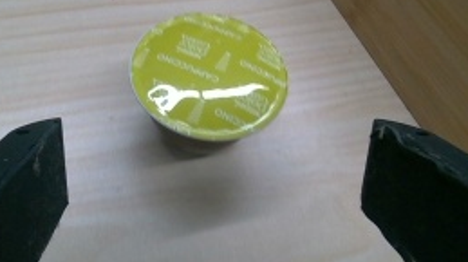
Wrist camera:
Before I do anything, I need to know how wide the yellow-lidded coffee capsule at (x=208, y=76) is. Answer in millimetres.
48mm wide.
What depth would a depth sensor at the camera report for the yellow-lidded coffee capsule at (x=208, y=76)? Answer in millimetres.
Depth: 121mm.
